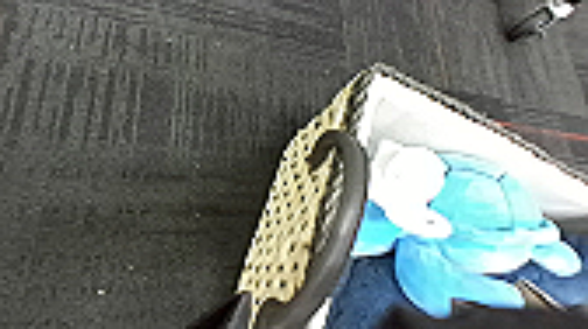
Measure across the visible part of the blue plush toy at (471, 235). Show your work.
True size ≈ 13.1 cm
Edges: (401, 281), (531, 198)
Size in the image = √((531 - 401)² + (281 - 198)²) = 154 px
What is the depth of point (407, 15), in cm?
56.3
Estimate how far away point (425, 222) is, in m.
0.228
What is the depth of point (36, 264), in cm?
27.5
